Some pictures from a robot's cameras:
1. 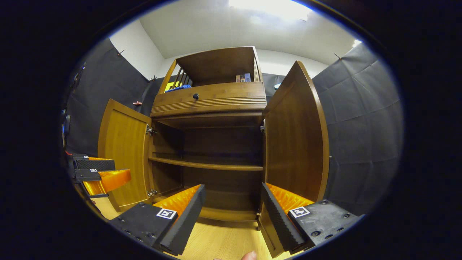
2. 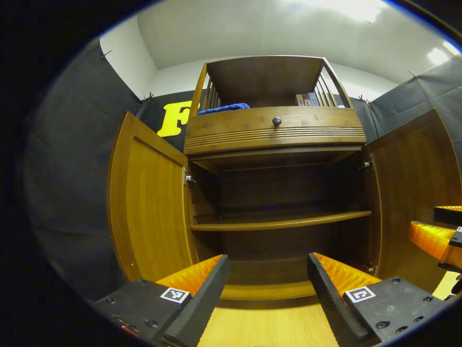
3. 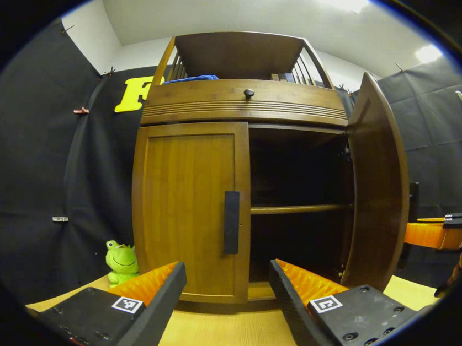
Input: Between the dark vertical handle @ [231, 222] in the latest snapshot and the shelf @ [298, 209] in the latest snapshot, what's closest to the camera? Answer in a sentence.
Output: I'd say the dark vertical handle.
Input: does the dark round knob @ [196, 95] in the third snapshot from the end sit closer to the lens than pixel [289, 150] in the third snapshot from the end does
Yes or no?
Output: no
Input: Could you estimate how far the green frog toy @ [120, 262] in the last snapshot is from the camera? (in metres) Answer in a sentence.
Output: I'd estimate 0.417 metres.
